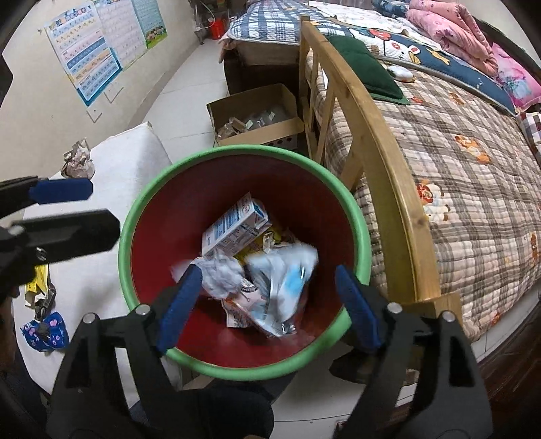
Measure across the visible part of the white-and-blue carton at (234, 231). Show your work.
Physical size ≈ 5.9 cm
Edges: (221, 216), (247, 246)
Size in pixels = √((247 − 221)² + (246 − 216)²) = 40 px
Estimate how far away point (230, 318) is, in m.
0.306
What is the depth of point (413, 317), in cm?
6.1
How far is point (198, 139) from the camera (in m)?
0.933
